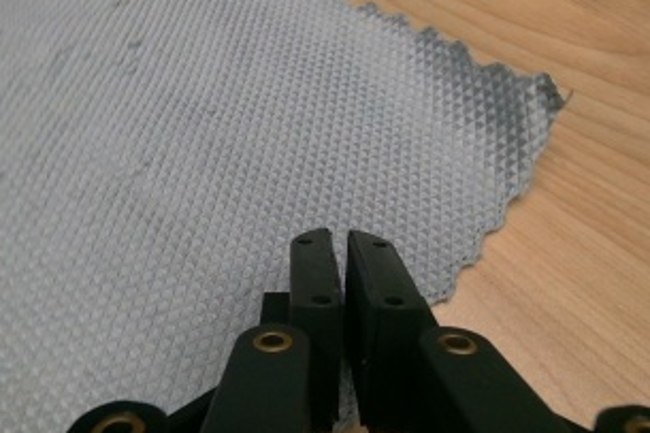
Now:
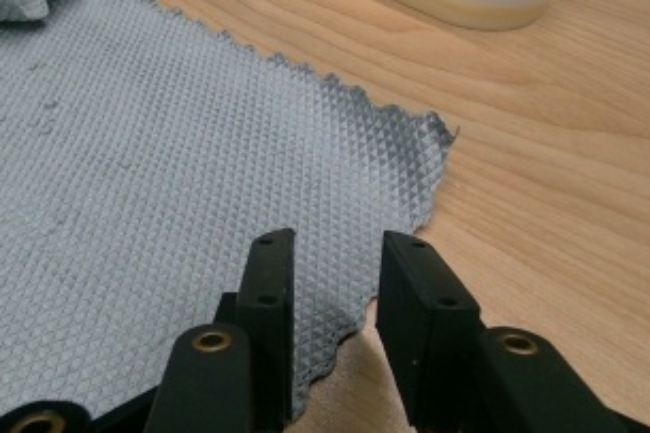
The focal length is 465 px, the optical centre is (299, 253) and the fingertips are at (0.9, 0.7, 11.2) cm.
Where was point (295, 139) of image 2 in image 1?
[384, 96]
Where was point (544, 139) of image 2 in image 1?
out of view
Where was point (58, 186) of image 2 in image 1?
[143, 128]
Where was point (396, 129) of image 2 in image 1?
[498, 90]
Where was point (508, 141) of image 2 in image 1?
[615, 118]
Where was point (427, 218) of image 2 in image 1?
[524, 189]
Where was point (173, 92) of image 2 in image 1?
[258, 38]
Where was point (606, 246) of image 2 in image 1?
out of view
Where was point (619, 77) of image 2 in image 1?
out of view
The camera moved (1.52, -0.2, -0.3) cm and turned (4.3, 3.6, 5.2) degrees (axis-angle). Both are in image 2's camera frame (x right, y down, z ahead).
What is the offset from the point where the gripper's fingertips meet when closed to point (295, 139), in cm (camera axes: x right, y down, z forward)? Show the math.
In image 1: (384, 96)
Lens distortion: small
Corrected for the turn = (384, 96) rotated by (-4.3, -3.6, -5.2) degrees = (340, 130)
Disparity in x = 340 - 295 = 45 px
Pixels from centre = 340 - 299 = 41 px
Depth = (focal length * move right - pixels from centre * move ahead) / disparity = (465 * 1.52 - 41 * (-0.3)) / 45 = (706.8 - (-12.3)) / 45 = 719.1 / 45 = 16.0 cm
Right of the camera = (x - centre x) * depth / focal length = (295 - 299) * 16.0 / 465 = -0.1 cm
Down from the camera = (y - centre y) * depth / focal length = (139 - 253) * 16.0 / 465 = -3.9 cm
Offset = (right, down, depth) - fingertips = (-0.1, -3.9, 16.0) - (0.9, 0.7, 11.2) = (-1.0, -4.6, 4.8) cm
If I closed now, would that point be between the fingertips? no
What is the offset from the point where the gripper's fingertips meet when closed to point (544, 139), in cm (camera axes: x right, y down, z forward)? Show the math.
In image 1: out of view, so can't triangulate
Depth ~ 15.8 cm
Right of the camera = (x - centre x) * depth / focal length = (544 - 299) * 15.8 / 465 = 8.3 cm
Down from the camera = (y - centre y) * depth / focal length = (139 - 253) * 15.8 / 465 = -3.9 cm
Offset = (right, down, depth) - fingertips = (8.3, -3.9, 15.8) - (0.9, 0.7, 11.2) = (7.4, -4.6, 4.6) cm
If I closed now, would that point be between the fingertips? no
